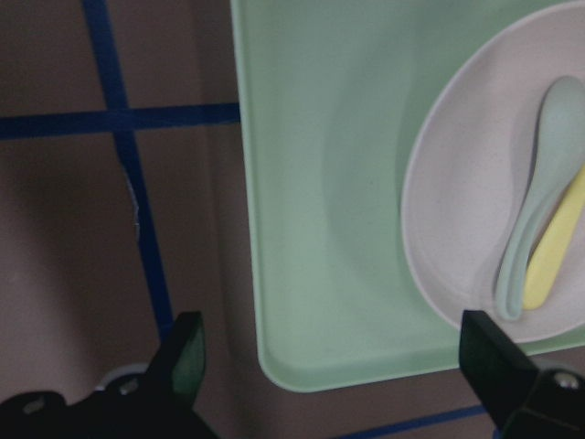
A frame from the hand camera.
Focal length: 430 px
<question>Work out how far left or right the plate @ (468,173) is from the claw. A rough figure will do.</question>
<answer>8 cm to the right</answer>
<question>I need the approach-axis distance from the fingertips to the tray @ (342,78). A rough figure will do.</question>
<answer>7 cm</answer>
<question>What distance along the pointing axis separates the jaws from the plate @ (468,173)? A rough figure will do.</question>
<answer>10 cm</answer>
